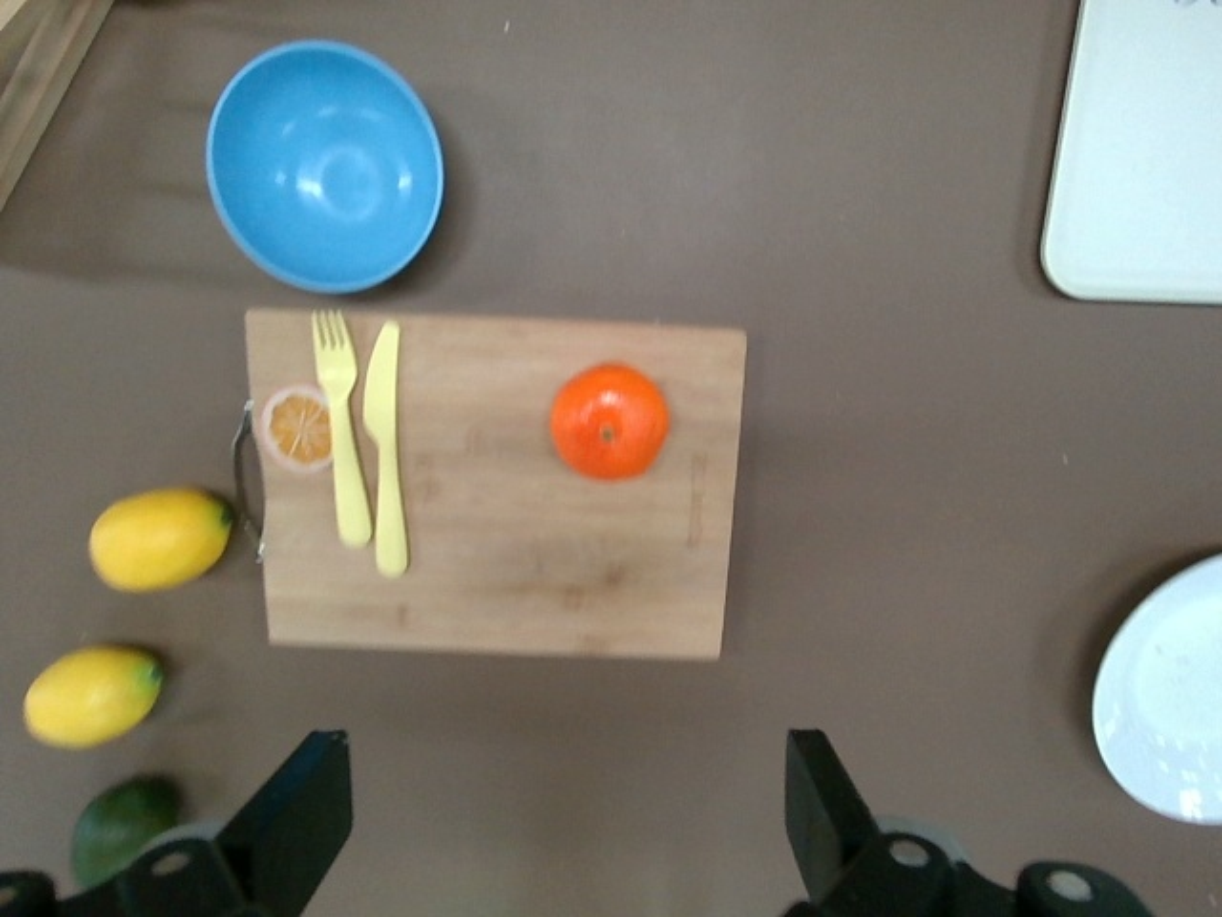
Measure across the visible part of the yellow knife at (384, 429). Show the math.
Actual size ≈ 16.8 cm
Edges: (380, 331), (390, 576)
Apparent size = √((390 − 380)² + (576 − 331)²) = 245 px
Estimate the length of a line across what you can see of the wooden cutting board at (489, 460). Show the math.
Actual size ≈ 23.9 cm
Edges: (480, 651), (497, 317)
Apparent size = √((497 − 480)² + (651 − 317)²) = 334 px
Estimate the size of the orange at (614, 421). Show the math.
Actual size ≈ 7.3 cm
Edges: (550, 421), (669, 421)
Apparent size = 669 − 550 = 119 px
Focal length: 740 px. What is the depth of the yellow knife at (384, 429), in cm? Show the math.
Depth = focal length × actual size / apparent size = 740 × 16.8 / 245 = 50.7 cm
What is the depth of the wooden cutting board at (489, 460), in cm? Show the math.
Depth = focal length × actual size / apparent size = 740 × 23.9 / 334 = 53.0 cm
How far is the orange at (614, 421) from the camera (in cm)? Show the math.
Depth = focal length × actual size / apparent size = 740 × 7.3 / 119 = 45.4 cm
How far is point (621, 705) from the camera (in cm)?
56.4
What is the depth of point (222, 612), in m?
0.54
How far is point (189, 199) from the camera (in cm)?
47.3
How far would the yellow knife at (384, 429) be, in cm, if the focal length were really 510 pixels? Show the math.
Depth = focal length × actual size / apparent size = 510 × 16.8 / 245 = 35.0 cm
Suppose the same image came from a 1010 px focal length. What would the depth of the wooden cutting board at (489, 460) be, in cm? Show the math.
Depth = focal length × actual size / apparent size = 1010 × 23.9 / 334 = 72.3 cm
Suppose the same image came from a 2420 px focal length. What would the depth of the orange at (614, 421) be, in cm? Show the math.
Depth = focal length × actual size / apparent size = 2420 × 7.3 / 119 = 148.5 cm
